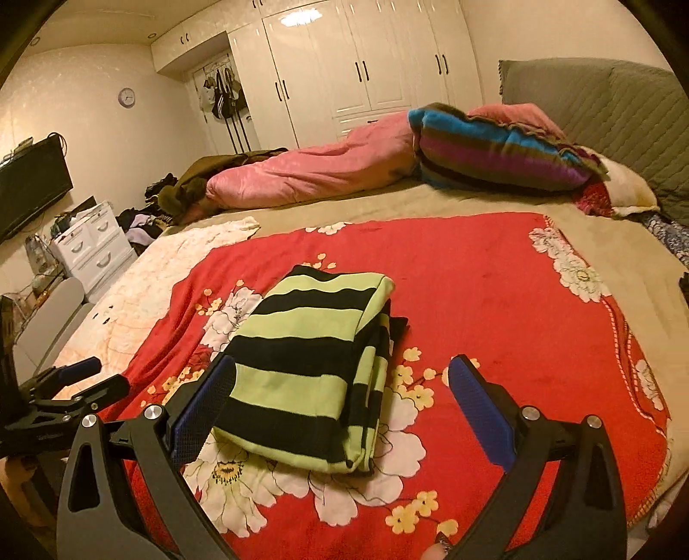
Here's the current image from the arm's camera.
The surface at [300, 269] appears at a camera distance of 407 mm.
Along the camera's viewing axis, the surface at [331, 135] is 2352 mm out.
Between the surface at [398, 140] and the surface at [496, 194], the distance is 349 mm.
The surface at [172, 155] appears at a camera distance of 2286 mm.
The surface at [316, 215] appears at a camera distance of 757 mm.
